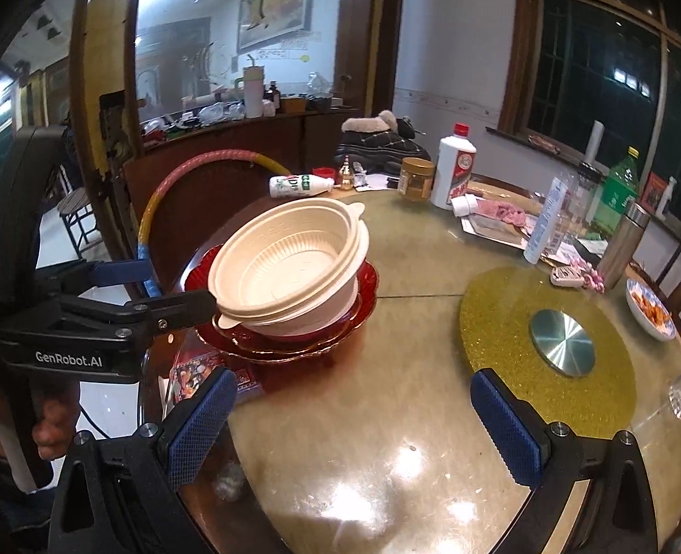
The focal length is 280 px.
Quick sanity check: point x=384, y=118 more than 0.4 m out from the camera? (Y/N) Y
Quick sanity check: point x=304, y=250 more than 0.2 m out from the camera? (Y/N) Y
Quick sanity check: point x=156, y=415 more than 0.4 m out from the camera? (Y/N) N
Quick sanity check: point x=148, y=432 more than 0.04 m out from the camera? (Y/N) Y
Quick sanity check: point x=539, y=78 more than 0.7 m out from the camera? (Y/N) Y
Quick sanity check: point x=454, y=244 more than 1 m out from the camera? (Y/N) N
